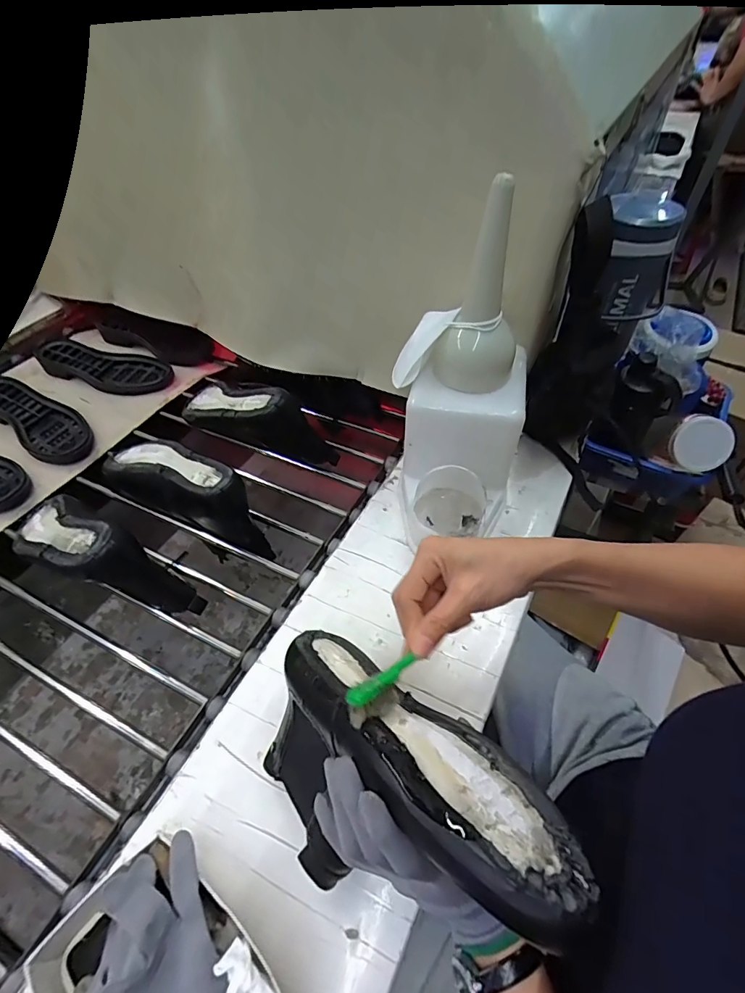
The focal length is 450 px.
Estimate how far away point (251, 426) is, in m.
0.671
